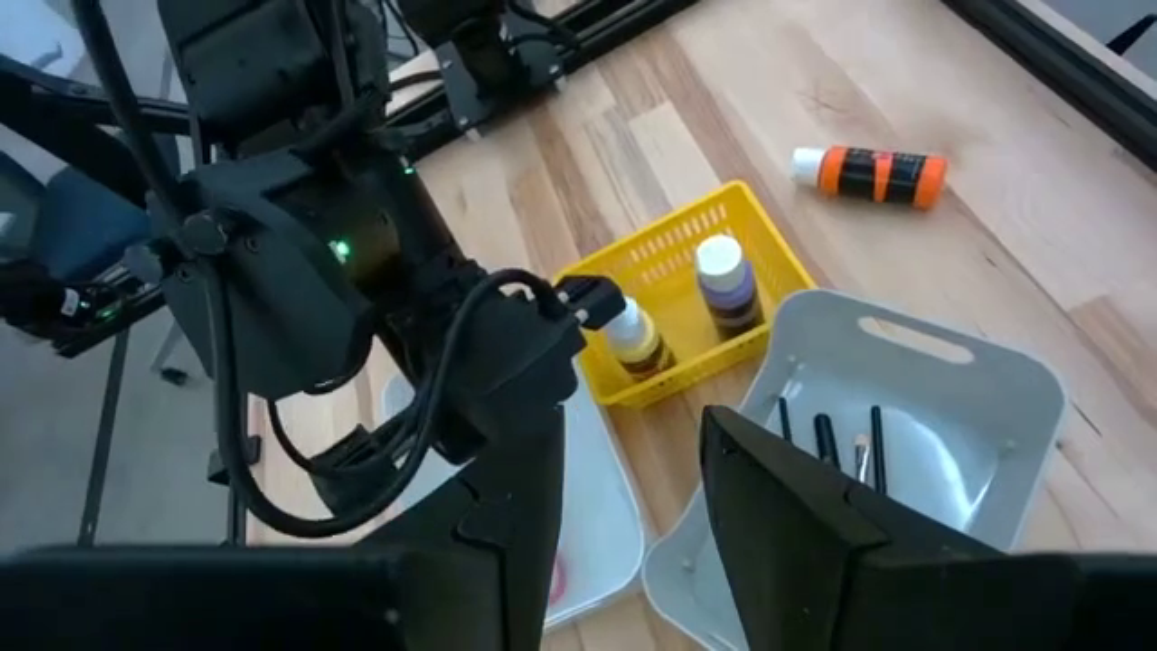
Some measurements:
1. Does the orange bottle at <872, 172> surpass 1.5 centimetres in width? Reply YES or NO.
YES
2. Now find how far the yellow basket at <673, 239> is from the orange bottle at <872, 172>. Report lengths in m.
0.143 metres
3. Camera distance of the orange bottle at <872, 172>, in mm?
406 millimetres
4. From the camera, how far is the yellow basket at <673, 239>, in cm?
43.4 centimetres
